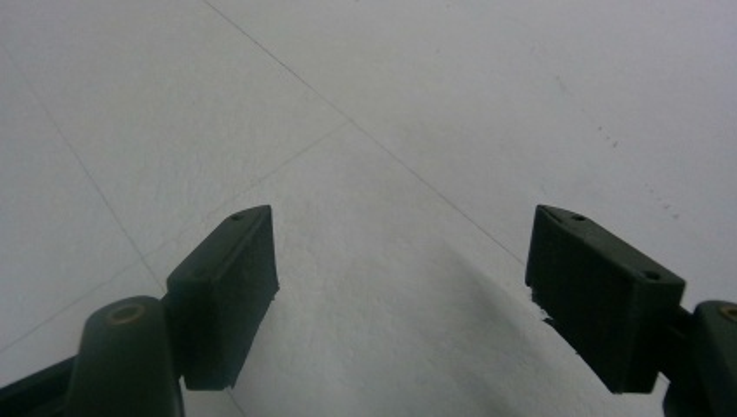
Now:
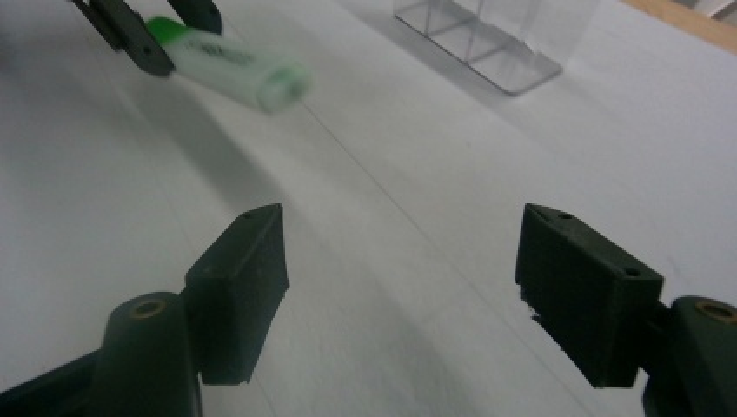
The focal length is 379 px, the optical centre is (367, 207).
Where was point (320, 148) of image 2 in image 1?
[198, 19]
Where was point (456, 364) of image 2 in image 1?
[331, 189]
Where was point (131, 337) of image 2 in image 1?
on the gripper
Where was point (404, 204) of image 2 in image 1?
[284, 59]
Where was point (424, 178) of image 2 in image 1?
[308, 34]
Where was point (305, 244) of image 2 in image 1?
[177, 104]
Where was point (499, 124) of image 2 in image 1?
out of view
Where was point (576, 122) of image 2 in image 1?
out of view
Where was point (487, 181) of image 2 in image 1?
[375, 31]
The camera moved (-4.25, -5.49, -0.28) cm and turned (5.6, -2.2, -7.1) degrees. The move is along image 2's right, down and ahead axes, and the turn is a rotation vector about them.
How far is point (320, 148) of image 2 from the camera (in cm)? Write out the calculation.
Match in image 1: (198, 19)
Lens distortion: small
Corrected for the turn = (198, 19) rotated by (-5.6, 2.2, 7.1) degrees = (243, 48)
Disparity in y = 48 - 148 = -100 px
Pixels from centre = 48 - 207 = -159 px
Depth = (focal length * move down - pixels from centre * move ahead) / disparity = (379 * (-5.49) - (-159) * (-0.28)) / (-100) = (-2080.71 - 44.52) / (-100) = -2125.23 / (-100) = 21.3 cm
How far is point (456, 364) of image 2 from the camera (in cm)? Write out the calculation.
Match in image 1: (331, 189)
Lens distortion: small
Corrected for the turn = (331, 189) rotated by (-5.6, 2.2, 7.1) degrees = (346, 223)
Disparity in y = 223 - 364 = -141 px
Pixels from centre = 223 - 207 = 16 px
Depth = (focal length * move down - pixels from centre * move ahead) / disparity = (379 * (-5.49) - 16 * (-0.28)) / (-141) = (-2080.71 - (-4.48)) / (-141) = -2076.23 / (-141) = 14.7 cm
